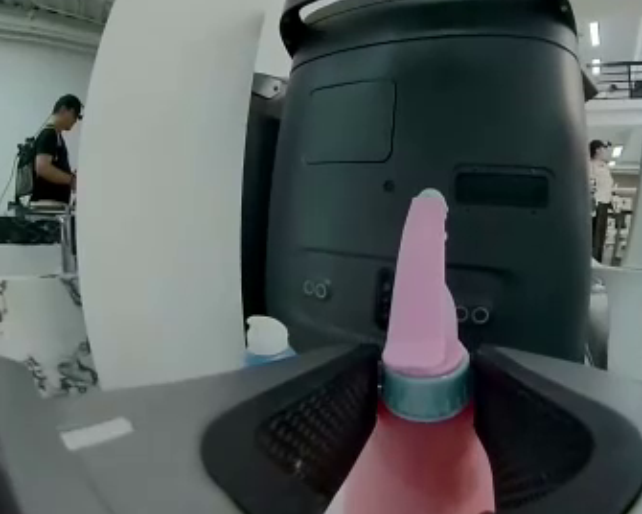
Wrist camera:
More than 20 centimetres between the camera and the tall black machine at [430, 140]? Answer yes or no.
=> Yes
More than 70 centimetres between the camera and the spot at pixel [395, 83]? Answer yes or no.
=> No
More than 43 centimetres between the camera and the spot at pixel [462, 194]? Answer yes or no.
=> No
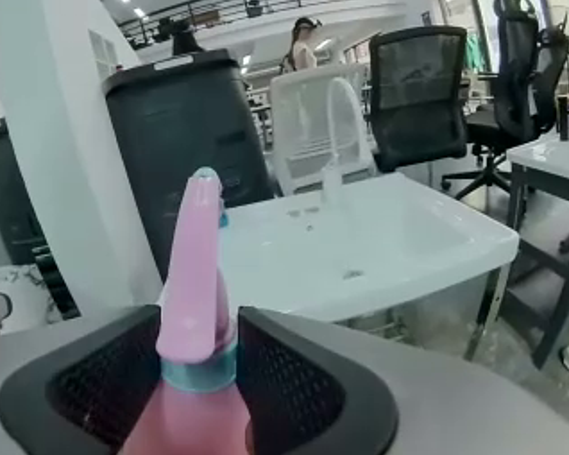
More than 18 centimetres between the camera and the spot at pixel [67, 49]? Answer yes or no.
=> Yes
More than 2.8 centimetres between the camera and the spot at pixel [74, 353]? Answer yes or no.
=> Yes
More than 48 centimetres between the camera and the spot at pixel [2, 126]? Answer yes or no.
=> Yes
